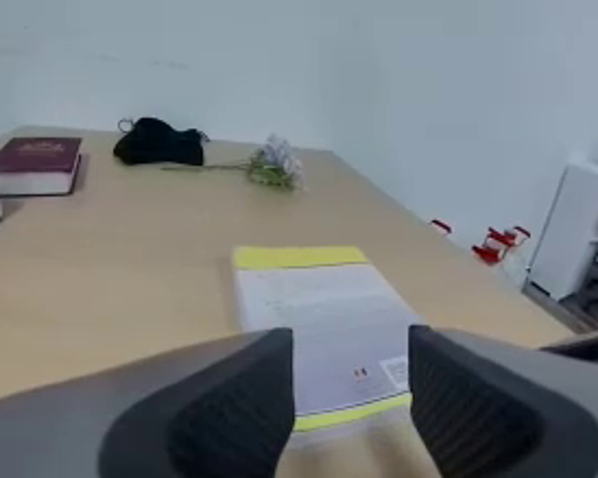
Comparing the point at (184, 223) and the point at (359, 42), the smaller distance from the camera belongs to the point at (184, 223).
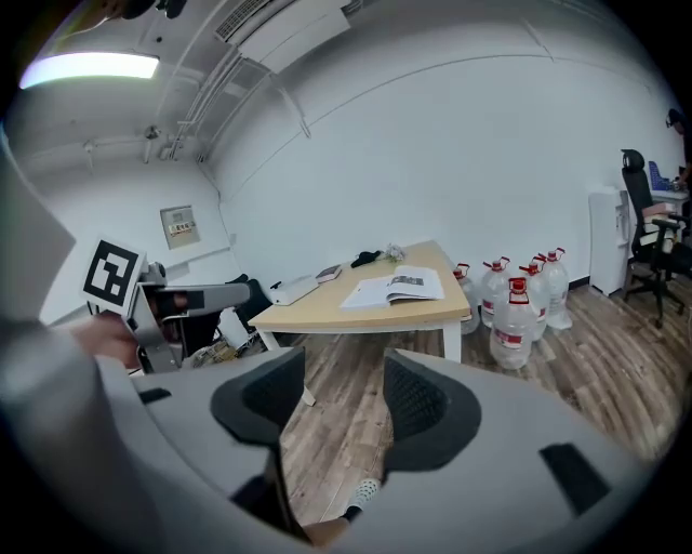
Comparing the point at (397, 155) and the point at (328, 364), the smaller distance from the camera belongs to the point at (397, 155).
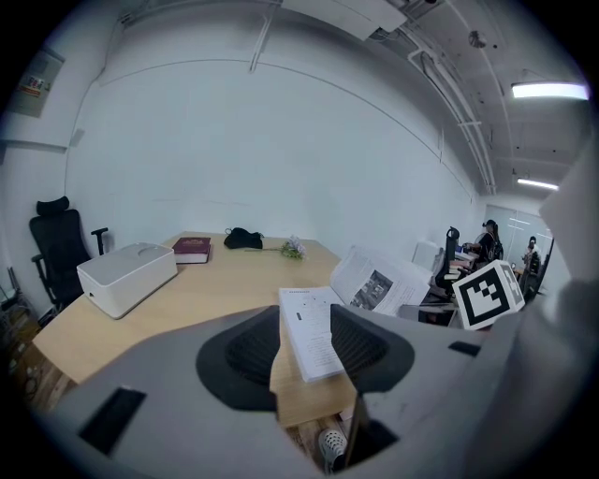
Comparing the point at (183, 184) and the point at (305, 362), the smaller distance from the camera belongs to the point at (305, 362).
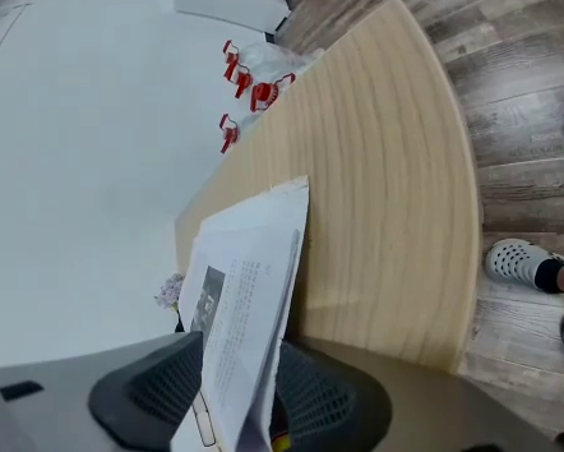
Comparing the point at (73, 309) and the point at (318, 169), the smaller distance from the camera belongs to the point at (318, 169).
